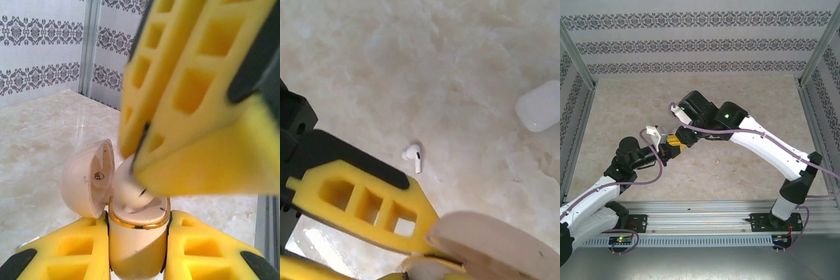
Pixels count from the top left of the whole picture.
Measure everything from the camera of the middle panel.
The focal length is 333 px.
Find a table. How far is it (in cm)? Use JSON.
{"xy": [407, 35], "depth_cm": 41.3}
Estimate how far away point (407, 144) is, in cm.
38.9
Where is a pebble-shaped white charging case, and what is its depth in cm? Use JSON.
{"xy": [546, 105], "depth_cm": 35.4}
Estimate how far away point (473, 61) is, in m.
0.395
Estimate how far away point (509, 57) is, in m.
0.389
